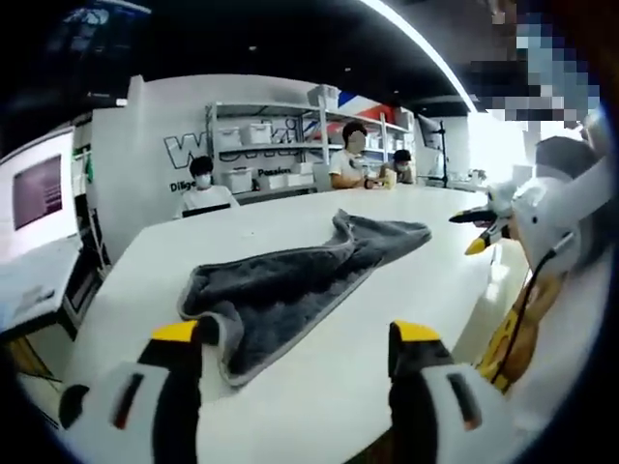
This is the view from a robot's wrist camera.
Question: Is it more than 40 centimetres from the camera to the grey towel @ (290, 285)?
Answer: No

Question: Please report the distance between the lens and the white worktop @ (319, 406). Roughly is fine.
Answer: 14 centimetres

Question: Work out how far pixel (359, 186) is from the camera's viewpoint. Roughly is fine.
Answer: 193 centimetres

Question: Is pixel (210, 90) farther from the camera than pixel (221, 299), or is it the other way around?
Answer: Pixel (210, 90)

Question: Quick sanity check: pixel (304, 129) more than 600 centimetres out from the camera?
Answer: No

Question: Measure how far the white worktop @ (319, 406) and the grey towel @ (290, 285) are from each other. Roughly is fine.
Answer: 19 centimetres

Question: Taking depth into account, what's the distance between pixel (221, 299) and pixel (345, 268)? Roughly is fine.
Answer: 22 centimetres

